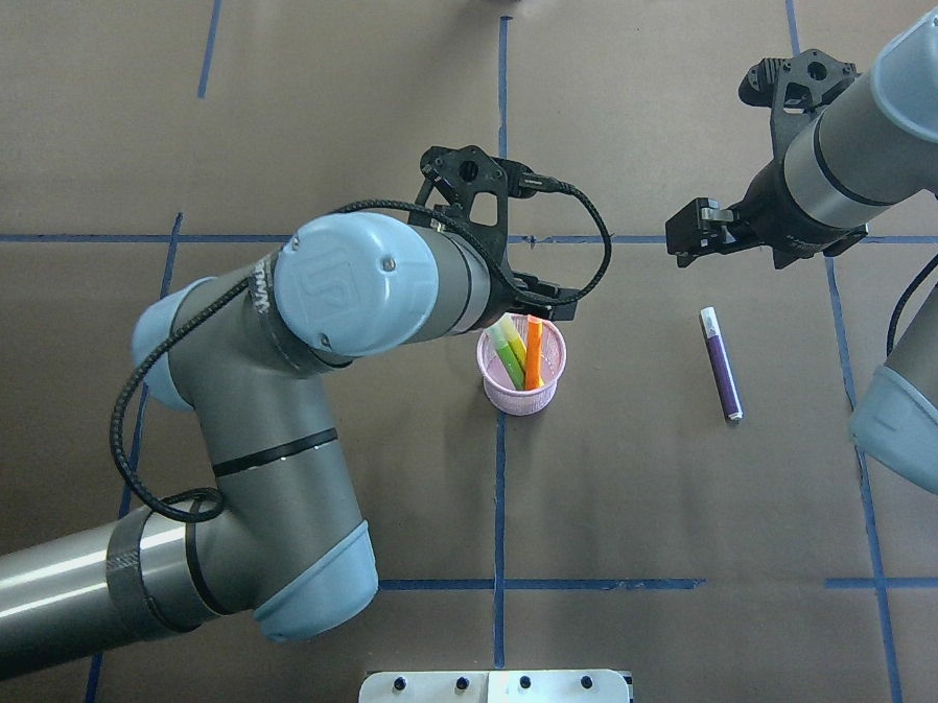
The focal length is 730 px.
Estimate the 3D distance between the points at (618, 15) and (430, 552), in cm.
75.7
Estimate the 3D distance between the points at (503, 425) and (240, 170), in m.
0.471
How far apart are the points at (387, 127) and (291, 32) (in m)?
0.212
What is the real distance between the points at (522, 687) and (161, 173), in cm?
74.4
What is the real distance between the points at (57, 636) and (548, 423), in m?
0.503
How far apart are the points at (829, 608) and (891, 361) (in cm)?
43.8
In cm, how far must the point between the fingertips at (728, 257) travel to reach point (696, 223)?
11.8
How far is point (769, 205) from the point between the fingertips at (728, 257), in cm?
15.6
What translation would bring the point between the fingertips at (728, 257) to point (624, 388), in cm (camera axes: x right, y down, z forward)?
-7.1, 13.2, 16.8
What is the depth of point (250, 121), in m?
0.952
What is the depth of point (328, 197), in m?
0.918
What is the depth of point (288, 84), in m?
0.974
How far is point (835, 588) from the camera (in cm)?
76.1
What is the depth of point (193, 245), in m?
0.891
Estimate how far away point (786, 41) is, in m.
1.010
